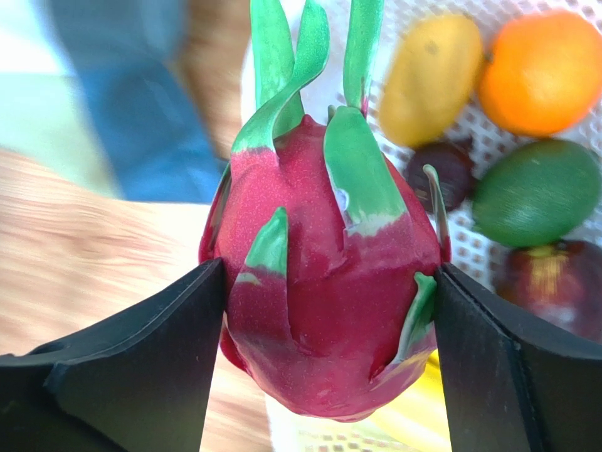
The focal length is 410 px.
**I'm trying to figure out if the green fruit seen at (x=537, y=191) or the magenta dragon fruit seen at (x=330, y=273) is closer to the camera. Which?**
the magenta dragon fruit

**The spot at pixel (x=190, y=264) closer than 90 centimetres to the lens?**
yep

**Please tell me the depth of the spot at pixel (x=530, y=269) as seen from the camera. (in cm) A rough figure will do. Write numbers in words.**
twenty-four centimetres

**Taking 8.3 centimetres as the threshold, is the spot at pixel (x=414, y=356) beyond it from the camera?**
yep

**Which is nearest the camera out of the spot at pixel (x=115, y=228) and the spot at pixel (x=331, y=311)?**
the spot at pixel (x=331, y=311)

